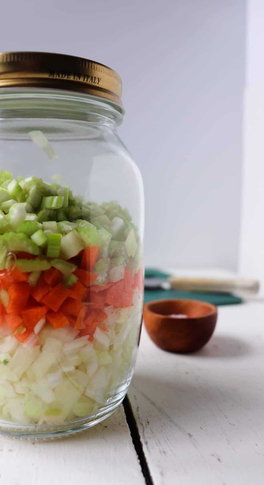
Input: longest dimension the green celery piece at pixel (32, 265)
Tell me briefly.
Output: It's about 19 millimetres long.
Input: Whats the length of the diced carrot at pixel (18, 297)
Tell me briefly.
Output: I'd put the diced carrot at pixel (18, 297) at 19 millimetres.
Input: Need depth of the small wooden bowl from the camera. Tell me briefly.
Output: About 482 millimetres.
Input: The white onion piece at pixel (43, 143) length? Tell me briefly.
Output: close to 22 millimetres
